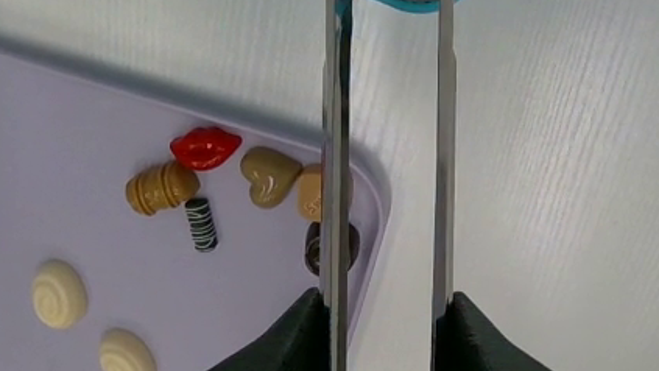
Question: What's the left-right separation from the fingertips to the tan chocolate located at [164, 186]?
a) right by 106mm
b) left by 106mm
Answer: b

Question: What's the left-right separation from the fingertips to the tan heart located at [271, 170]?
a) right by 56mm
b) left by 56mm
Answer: b

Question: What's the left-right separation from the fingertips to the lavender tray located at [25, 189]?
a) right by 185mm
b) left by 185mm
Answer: b

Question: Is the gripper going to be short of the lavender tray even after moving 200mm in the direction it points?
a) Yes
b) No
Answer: b

